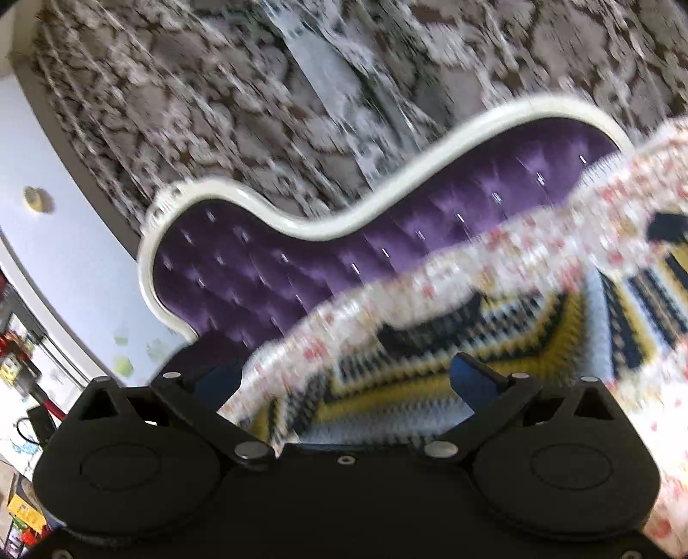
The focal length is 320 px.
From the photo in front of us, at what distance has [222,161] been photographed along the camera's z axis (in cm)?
80.9

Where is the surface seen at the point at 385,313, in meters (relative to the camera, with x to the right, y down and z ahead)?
(0.073, 0.059, 0.621)

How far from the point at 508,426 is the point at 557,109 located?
620 millimetres

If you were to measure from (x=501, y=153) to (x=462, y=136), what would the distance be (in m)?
0.081

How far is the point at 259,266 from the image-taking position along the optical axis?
0.856 m

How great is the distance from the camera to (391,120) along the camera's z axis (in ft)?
1.889

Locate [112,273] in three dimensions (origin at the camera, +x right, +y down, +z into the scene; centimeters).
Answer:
(-79.1, -3.2, 86.4)

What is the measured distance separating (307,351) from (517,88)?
2.255 ft

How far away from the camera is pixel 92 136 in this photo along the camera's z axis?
75.2 centimetres

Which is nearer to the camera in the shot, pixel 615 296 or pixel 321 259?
pixel 615 296

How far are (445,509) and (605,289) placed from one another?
0.347 metres

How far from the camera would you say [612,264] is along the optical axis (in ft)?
1.037

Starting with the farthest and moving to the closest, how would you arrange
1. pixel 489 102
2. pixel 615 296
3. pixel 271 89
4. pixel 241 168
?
pixel 241 168
pixel 271 89
pixel 489 102
pixel 615 296

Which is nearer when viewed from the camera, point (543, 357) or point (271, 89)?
point (543, 357)

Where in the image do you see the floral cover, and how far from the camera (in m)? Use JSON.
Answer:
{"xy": [473, 258], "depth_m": 0.564}

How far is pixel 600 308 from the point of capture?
0.260 metres

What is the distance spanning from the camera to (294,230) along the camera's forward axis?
824 mm

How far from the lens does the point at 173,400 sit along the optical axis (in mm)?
71
